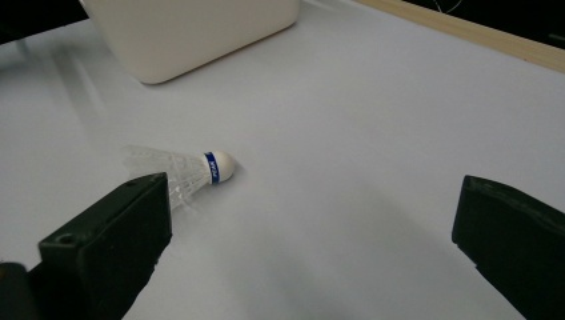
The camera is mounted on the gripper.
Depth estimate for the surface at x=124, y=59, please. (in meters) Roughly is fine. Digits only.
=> 0.31
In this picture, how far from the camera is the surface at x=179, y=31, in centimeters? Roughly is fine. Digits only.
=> 31
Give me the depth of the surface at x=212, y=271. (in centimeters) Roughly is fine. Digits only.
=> 19
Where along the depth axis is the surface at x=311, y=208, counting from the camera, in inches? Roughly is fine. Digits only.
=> 8
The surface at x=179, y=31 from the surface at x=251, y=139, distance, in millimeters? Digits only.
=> 151
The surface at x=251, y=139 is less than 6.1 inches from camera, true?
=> No.
